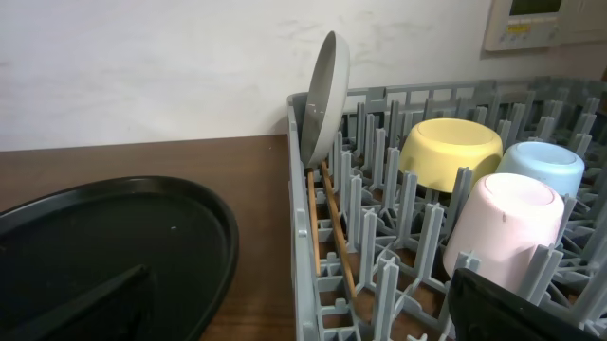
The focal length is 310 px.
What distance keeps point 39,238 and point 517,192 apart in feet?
1.698

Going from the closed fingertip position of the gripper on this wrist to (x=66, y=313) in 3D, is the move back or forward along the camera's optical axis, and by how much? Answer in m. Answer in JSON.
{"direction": "back", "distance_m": 0.031}

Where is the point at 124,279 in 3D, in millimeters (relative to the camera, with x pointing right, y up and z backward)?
(-46, -29, -80)

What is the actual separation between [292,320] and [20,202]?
0.474m

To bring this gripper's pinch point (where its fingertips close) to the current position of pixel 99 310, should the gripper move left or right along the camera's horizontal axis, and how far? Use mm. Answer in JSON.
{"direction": "left", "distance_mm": 46}

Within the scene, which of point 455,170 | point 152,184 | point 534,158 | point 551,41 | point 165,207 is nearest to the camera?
point 534,158

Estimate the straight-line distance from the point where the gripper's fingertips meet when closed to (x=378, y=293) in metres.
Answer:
0.130

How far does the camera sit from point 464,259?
19.4 centimetres

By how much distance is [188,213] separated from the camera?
0.407 metres

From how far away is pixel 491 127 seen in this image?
0.503 m

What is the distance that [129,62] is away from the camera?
55.5 cm

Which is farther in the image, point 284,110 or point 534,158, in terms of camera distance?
point 284,110

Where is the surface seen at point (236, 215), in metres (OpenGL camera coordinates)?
(-0.084, -0.060, -0.404)

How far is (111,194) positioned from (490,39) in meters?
0.664

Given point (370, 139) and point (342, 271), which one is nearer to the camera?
point (342, 271)

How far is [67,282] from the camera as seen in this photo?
31.9 cm

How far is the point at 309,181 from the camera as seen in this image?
408 mm

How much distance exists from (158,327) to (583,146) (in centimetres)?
53.6

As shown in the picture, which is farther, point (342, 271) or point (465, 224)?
point (342, 271)

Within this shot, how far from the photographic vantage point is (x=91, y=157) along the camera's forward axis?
588 millimetres

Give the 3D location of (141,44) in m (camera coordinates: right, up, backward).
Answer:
(-0.281, 0.220, -0.540)

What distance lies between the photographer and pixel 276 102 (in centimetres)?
59.6

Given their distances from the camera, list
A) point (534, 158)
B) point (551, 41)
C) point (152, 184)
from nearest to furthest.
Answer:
point (534, 158) < point (152, 184) < point (551, 41)

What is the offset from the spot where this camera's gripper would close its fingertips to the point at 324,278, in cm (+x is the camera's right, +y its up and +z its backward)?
(2.2, -6.4, -18.4)

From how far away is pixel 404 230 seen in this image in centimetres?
32.2

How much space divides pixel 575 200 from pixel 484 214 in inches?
3.42

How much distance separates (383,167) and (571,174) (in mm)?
222
